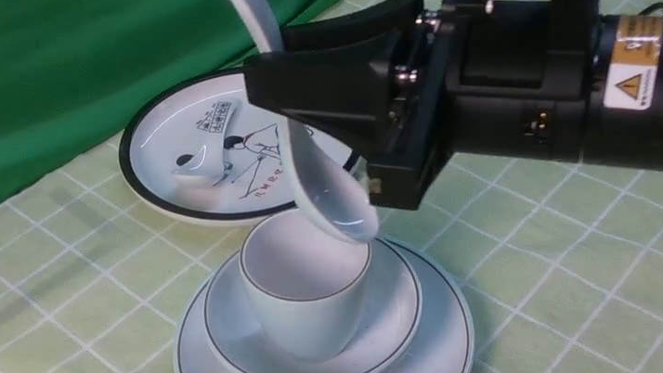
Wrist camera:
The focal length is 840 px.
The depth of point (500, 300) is 543 mm.
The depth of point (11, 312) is 556 mm.
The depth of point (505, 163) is 646 mm.
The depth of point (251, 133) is 684 mm.
